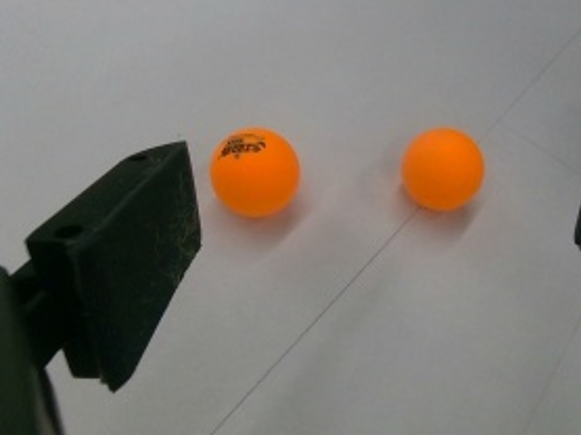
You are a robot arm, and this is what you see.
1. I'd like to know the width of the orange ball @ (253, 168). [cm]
3.8
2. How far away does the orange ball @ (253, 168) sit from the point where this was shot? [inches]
7.4
